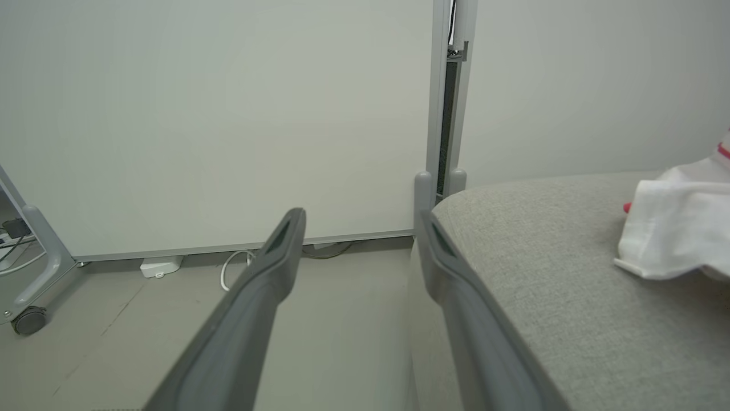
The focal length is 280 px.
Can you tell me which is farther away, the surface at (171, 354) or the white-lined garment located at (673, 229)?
surface at (171, 354)
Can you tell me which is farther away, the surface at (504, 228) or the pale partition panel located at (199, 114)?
pale partition panel located at (199, 114)
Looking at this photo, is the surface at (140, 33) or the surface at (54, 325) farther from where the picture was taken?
surface at (54, 325)
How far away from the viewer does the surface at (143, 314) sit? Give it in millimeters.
650
